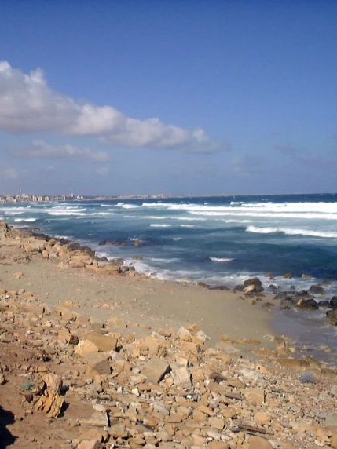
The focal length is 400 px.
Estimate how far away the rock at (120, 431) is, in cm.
559.4
